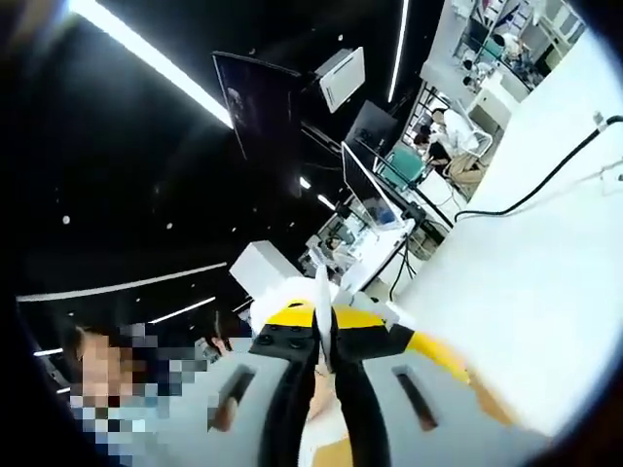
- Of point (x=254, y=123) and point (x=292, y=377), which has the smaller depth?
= point (x=292, y=377)
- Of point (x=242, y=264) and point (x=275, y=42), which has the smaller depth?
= point (x=275, y=42)
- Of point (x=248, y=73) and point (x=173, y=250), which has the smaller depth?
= point (x=248, y=73)
